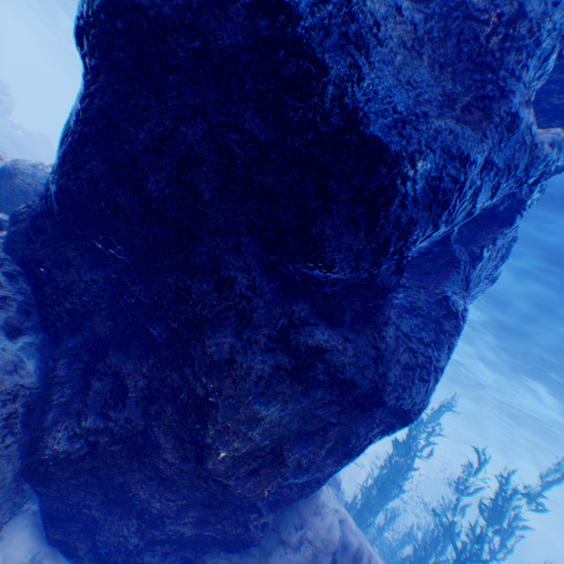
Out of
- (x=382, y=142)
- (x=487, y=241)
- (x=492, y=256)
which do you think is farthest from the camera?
(x=492, y=256)

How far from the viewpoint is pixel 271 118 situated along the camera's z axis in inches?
104

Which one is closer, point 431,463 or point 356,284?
point 356,284

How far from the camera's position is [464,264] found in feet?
14.4

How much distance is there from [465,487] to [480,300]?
8158 mm

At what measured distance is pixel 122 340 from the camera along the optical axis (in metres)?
4.05

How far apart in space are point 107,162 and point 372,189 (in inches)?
110

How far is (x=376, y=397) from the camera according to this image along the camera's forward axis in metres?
3.58

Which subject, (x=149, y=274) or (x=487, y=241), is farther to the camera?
(x=487, y=241)

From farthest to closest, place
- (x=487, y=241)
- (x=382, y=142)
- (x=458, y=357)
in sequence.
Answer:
(x=458, y=357), (x=487, y=241), (x=382, y=142)

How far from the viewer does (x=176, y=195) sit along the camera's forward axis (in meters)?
3.00

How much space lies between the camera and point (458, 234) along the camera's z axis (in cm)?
442

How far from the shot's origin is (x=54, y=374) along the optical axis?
3703 mm

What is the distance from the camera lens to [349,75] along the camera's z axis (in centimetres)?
251

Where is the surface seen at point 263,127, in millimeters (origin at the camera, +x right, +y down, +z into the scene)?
(-180, -1467, 2676)

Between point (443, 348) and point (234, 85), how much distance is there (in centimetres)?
416

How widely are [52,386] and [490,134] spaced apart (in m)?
6.07

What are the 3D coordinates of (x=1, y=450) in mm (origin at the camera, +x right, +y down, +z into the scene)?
(-3099, 1863, 3113)

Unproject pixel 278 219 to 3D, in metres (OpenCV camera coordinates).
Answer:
(-0.03, -0.67, 3.06)

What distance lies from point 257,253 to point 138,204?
1.40 m

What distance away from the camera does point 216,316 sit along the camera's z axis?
3.19m

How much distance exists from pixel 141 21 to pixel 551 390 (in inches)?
845

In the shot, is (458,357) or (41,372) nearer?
(41,372)
